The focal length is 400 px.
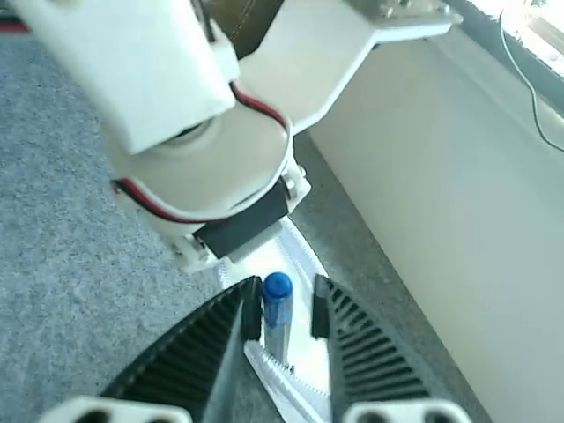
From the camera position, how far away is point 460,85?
47.2 centimetres

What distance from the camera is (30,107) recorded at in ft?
1.302

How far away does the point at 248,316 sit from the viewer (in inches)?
4.63

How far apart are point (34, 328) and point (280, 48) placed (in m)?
0.260

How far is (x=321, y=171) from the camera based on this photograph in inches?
24.20

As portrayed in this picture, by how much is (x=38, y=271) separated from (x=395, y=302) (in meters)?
0.381

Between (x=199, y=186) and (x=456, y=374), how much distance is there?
0.469 m

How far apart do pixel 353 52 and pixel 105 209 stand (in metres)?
0.319

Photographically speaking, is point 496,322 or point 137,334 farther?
point 496,322

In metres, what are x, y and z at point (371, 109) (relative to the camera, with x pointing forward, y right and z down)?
(0.576, 0.115, -0.149)

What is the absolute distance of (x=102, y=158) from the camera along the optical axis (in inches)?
15.86

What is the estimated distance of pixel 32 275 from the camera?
293 mm

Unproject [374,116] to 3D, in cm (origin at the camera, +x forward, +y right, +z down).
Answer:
(57.2, 11.8, -13.7)

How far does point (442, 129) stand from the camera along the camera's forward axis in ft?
1.612

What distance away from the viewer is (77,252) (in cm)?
32.3

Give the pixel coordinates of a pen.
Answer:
(277, 290)

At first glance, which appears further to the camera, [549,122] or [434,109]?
[434,109]

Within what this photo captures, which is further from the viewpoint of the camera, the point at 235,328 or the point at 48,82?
the point at 48,82
